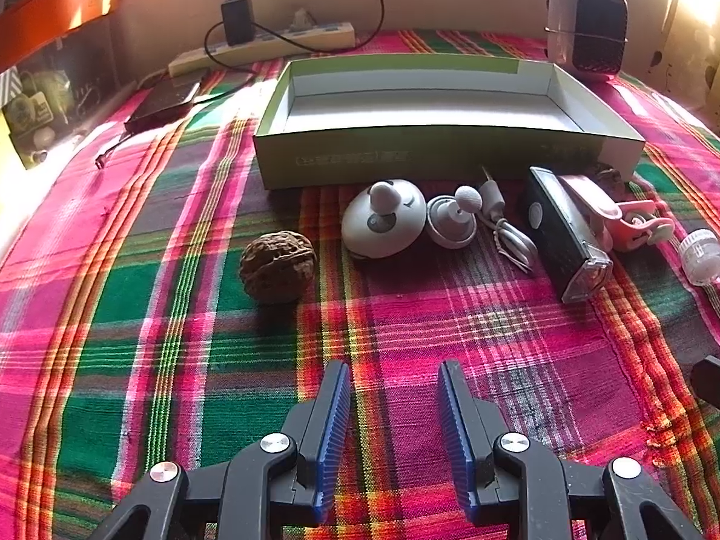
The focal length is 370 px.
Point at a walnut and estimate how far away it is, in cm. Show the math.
Location: (278, 266)
Endpoints: (277, 231), (277, 305)
Size in the image = 305 - 231 = 74 px
True size ~ 2.9 cm
Distance from the camera = focal length * true size / size in the image = 370 * 2.9 / 74 = 14.5 cm
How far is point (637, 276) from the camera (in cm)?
16.1
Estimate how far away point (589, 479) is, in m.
0.066
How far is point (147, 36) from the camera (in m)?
0.411
